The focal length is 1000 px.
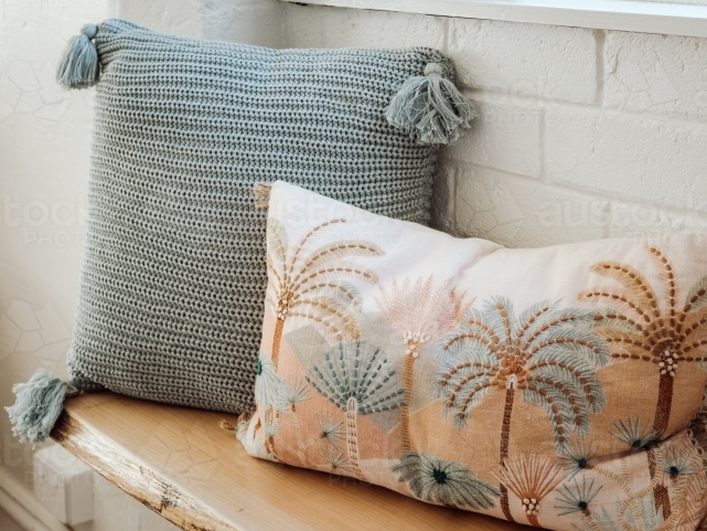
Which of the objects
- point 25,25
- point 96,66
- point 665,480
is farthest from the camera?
point 25,25

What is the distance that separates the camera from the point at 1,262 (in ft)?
5.82

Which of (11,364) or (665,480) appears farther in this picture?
(11,364)

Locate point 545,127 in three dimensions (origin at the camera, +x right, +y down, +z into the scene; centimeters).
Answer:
(19, -14, 101)

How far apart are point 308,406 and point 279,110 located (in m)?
0.33

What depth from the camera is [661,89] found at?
89 cm

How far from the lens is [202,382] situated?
1.07 metres

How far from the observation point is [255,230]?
3.39ft

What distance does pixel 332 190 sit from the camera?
1043 mm

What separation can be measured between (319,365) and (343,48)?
1.60 ft

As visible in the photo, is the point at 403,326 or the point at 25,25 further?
the point at 25,25

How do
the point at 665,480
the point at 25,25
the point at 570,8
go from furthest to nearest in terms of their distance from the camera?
the point at 25,25
the point at 570,8
the point at 665,480

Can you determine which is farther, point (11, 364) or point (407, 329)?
point (11, 364)

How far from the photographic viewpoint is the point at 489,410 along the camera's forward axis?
2.68 feet

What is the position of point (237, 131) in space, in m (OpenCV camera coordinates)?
(-0.12, -0.14, 1.05)

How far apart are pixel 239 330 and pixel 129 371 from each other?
0.48 feet

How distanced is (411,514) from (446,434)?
0.32ft

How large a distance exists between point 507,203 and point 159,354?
40cm

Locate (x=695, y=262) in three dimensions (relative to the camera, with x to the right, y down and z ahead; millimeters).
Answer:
(283, -3, 816)

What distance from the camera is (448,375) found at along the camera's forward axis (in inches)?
32.9

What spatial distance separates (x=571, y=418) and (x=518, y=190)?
32cm

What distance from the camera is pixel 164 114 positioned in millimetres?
1076

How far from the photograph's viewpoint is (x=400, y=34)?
1167 millimetres
